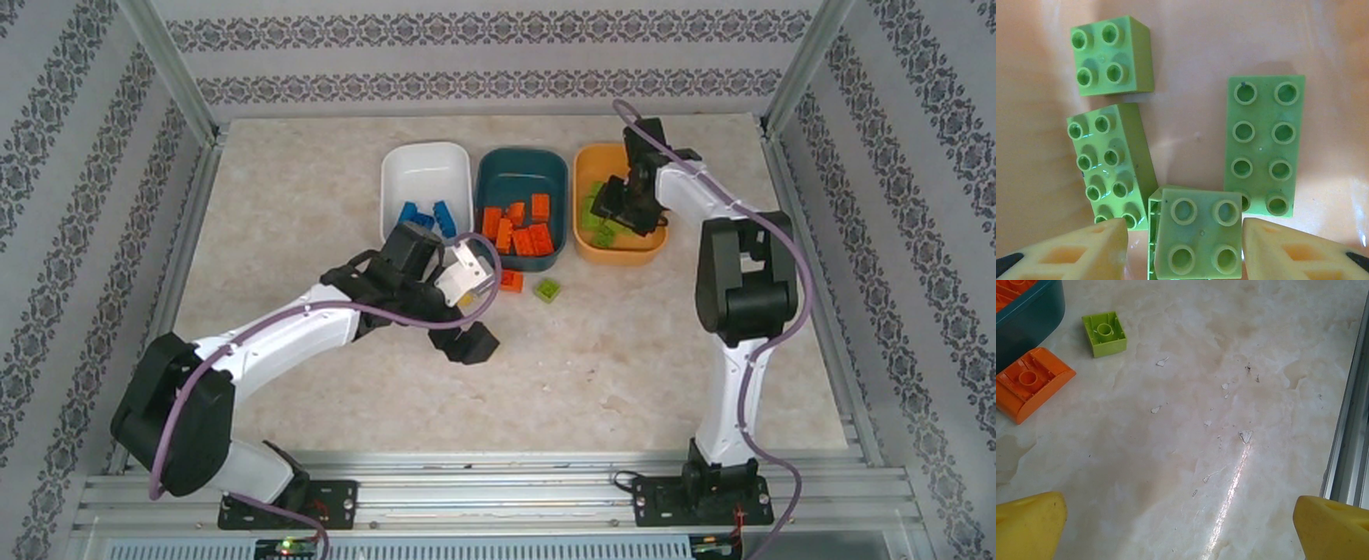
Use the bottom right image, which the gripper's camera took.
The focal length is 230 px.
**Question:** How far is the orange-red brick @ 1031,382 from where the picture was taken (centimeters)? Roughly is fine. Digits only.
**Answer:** 18

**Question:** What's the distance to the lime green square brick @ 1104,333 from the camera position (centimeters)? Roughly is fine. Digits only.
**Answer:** 22

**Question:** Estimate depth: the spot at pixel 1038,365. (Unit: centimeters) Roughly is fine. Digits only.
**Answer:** 18

